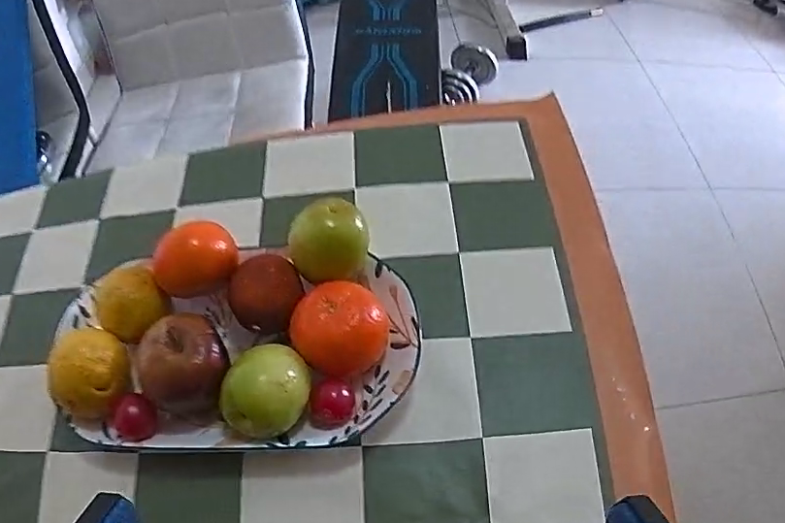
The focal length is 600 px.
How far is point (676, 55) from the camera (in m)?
1.664
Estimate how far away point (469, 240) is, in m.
0.453
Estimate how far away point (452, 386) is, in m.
0.395
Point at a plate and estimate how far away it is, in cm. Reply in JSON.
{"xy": [382, 385], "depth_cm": 38.3}
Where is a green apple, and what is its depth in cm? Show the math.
Location: (264, 394)
Edge pixels: (239, 433), (292, 349)
Size in pixels = √((292 − 239)² + (433 − 349)²) = 99 px
Real size ≈ 6.0 cm
Depth = focal length × real size / size in pixels = 600 × 6.0 / 99 = 36.4 cm
